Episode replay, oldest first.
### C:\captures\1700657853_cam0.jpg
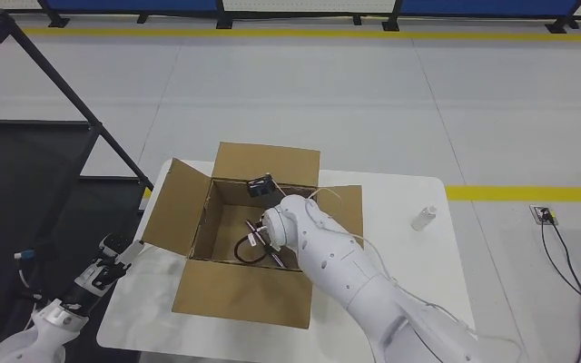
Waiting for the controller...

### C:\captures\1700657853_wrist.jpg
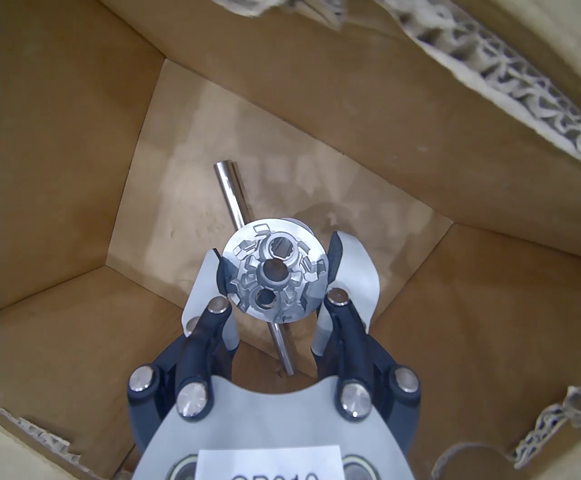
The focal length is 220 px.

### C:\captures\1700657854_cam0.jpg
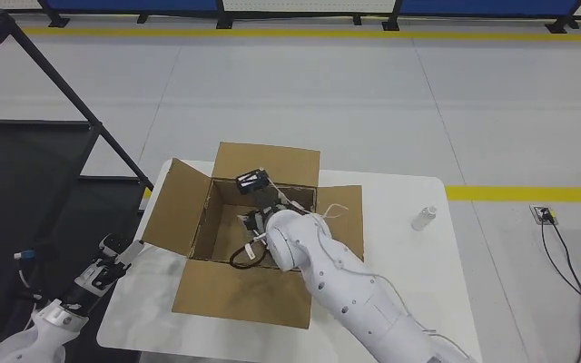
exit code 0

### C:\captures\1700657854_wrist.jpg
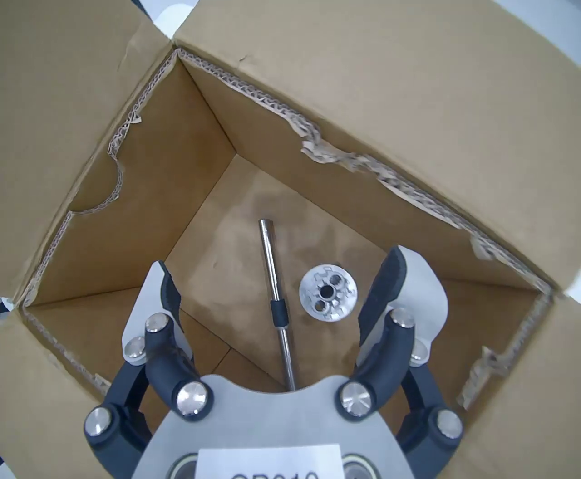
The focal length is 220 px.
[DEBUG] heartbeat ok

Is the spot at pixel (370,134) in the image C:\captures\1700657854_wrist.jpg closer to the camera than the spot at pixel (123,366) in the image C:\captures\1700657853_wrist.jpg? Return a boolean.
True
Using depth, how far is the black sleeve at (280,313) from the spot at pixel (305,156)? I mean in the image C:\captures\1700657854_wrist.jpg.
18.4 cm.
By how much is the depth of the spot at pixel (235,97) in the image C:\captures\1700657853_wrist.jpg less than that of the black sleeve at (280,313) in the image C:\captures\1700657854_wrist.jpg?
8.6 cm.
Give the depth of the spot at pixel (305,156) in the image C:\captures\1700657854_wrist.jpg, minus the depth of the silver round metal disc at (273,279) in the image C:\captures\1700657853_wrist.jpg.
6.7 cm.
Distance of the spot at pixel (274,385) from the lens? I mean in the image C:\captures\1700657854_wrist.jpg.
26.7 cm.
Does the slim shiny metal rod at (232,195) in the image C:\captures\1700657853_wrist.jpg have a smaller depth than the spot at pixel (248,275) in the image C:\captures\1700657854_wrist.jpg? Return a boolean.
True
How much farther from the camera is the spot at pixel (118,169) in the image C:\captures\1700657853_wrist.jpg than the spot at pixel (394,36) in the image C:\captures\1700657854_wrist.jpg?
6.8 cm.
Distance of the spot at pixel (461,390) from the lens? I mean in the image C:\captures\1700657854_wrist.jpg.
14.1 cm.
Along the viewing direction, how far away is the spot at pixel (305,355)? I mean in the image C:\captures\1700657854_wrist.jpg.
27.6 cm.
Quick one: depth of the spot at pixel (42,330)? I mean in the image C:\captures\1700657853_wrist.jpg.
15.3 cm.
